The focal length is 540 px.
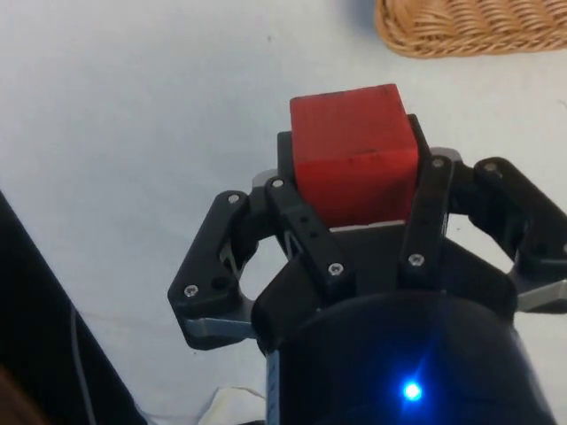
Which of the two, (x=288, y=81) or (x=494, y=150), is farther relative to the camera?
(x=494, y=150)

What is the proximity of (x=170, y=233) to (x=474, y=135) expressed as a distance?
0.323m

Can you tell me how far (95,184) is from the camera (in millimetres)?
540

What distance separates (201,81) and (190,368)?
44.7cm

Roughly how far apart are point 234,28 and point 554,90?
0.898 feet

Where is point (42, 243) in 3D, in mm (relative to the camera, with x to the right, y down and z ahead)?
(-267, 23, 599)

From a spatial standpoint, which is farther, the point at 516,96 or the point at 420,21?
the point at 516,96

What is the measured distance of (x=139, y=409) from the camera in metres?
0.836

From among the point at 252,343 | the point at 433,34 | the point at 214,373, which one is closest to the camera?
the point at 433,34

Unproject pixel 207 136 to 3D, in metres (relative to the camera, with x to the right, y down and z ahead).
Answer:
(-0.072, -0.079, 0.499)

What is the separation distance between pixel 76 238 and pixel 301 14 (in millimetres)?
346

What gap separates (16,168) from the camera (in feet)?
1.738

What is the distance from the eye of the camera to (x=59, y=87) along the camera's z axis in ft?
1.539

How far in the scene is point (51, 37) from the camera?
0.439 meters

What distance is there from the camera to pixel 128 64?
0.453 m

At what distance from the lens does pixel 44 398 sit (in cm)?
104.9

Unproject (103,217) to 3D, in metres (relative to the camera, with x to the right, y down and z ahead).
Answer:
(-0.192, -0.005, 0.571)

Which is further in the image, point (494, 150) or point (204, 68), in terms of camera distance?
point (494, 150)

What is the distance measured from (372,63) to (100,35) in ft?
0.726

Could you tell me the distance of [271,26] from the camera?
0.428 meters

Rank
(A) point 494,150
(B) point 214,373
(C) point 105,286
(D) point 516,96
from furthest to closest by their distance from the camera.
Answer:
(B) point 214,373, (C) point 105,286, (A) point 494,150, (D) point 516,96

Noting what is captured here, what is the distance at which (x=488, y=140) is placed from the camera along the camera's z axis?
49.6 centimetres

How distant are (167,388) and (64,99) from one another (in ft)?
1.564
